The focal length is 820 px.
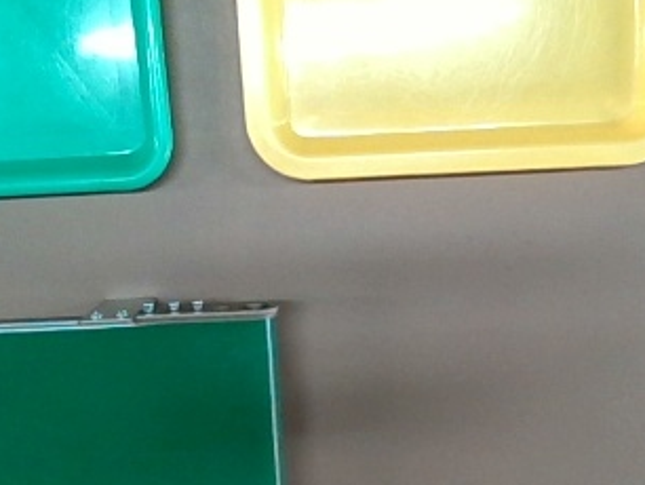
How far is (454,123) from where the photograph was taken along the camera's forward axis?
1.709 ft

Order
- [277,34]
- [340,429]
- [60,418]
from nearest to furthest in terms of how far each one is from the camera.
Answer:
[60,418] → [277,34] → [340,429]

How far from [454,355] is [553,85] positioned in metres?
0.182

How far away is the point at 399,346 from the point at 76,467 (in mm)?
218

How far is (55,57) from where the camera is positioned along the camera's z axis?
521mm

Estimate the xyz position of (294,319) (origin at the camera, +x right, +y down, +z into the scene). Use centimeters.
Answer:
(-1.9, 5.2, 54.0)

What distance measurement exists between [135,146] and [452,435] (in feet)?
0.927

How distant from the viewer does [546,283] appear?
0.533m

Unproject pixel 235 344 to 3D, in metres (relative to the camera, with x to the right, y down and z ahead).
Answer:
(-0.051, 0.060, 0.473)

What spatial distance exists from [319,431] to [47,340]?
190mm

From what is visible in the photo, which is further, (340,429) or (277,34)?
(340,429)

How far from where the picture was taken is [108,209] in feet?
1.750

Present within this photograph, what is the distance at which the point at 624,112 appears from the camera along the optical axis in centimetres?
51.5

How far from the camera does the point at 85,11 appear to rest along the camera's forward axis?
0.516 m

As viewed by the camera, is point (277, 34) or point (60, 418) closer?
point (60, 418)

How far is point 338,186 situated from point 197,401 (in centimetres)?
16.2

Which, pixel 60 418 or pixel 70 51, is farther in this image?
pixel 70 51

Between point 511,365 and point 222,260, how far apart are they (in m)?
0.205

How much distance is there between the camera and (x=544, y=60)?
514 mm

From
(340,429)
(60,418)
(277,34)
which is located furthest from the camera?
(340,429)

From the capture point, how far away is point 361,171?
502mm

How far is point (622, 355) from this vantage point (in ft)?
1.768

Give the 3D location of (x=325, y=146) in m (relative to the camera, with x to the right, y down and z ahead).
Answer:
(0.002, -0.058, 0.512)
